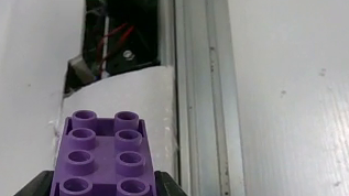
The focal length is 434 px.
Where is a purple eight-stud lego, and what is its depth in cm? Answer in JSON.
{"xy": [103, 174], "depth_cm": 13.3}
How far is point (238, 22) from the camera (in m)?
0.488
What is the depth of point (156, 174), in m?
0.138
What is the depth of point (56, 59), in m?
0.591
